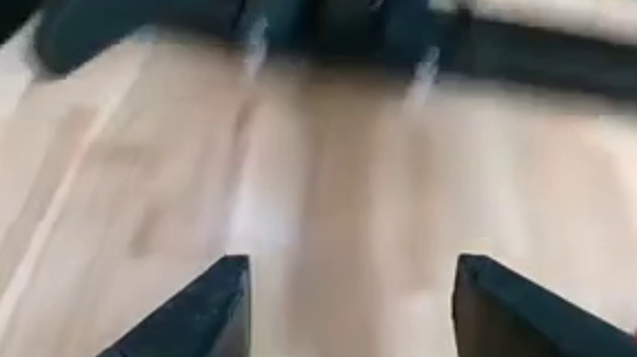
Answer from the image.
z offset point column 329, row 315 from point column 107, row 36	14.8 centimetres
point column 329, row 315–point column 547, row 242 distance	12.7 centimetres
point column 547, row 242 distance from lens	37.3 centimetres
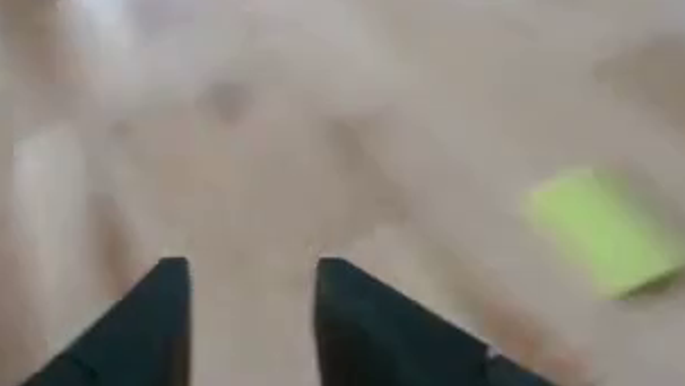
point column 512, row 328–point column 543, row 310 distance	1.1 centimetres
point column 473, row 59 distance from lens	31.4 centimetres
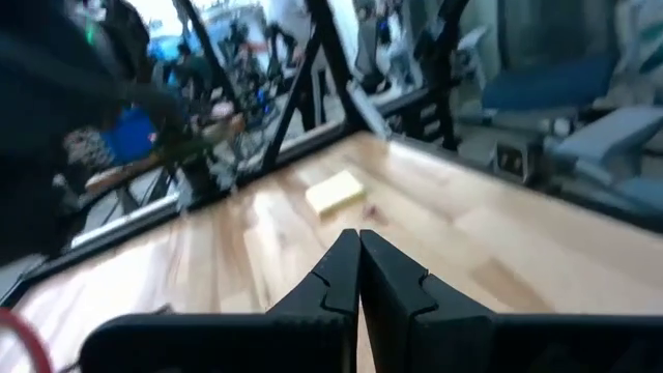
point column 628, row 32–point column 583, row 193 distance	175.3 centimetres
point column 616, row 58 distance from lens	148.6 centimetres
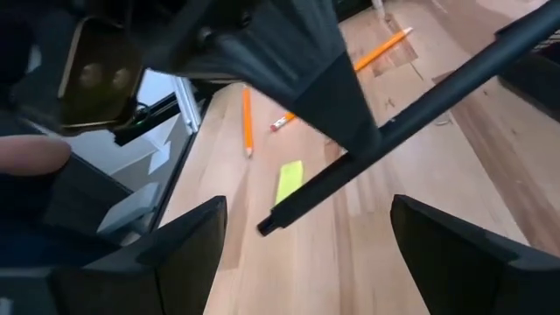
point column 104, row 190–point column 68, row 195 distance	20.0 centimetres
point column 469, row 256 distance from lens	6.6 centimetres
